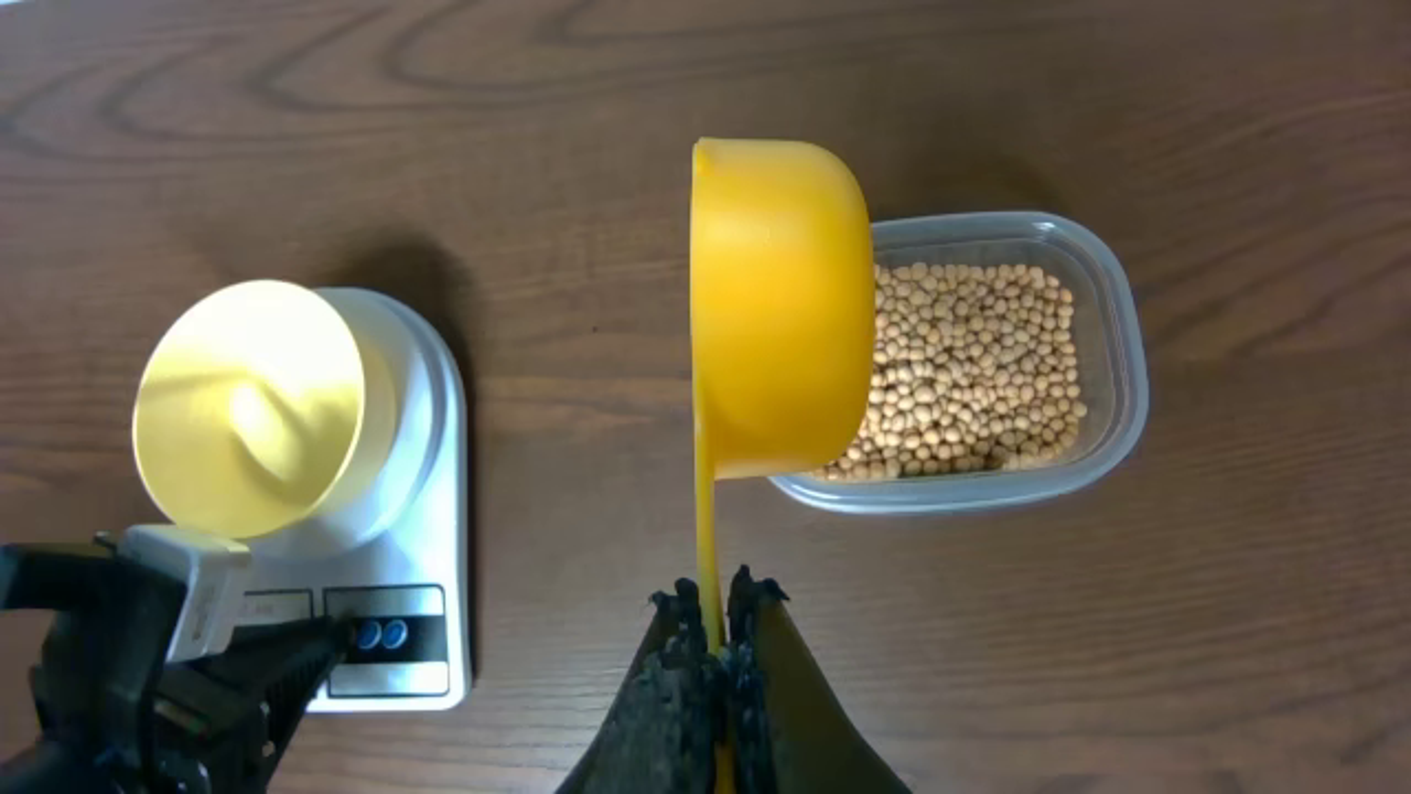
required jaw opening for the pale yellow bowl @ (267, 400) (m):
0.120
the white scale @ (364, 563) camera distance (m):
0.362
viewer distance to the pale yellow bowl @ (267, 400) (m):
0.366
